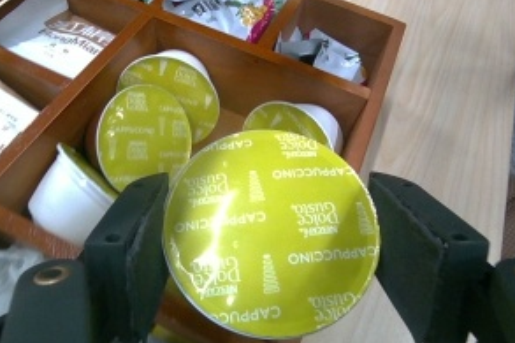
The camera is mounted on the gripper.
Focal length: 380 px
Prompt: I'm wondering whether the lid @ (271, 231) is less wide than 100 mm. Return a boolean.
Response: True

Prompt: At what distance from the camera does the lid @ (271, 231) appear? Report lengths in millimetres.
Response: 80 mm.

